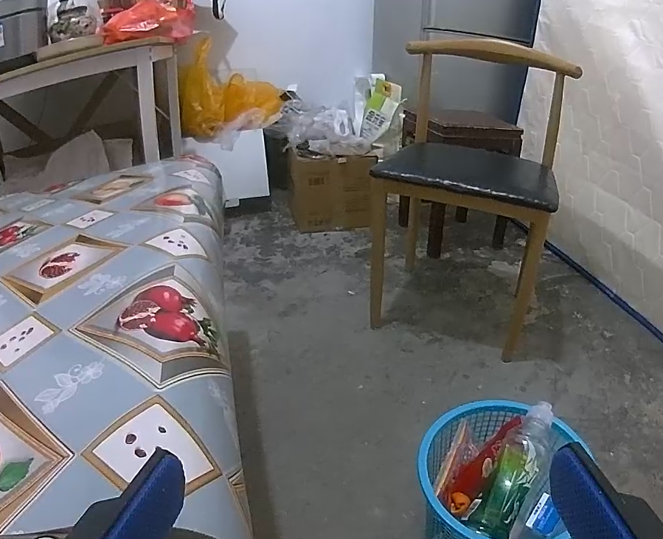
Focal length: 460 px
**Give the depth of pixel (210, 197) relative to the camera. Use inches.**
27.4 in

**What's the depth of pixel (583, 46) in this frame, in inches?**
50.7 in

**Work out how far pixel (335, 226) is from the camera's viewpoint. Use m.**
1.675 m

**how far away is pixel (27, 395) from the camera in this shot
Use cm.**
27.0 cm

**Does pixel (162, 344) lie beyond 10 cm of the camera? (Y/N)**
Y

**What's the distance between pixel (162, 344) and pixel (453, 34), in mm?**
1732 mm

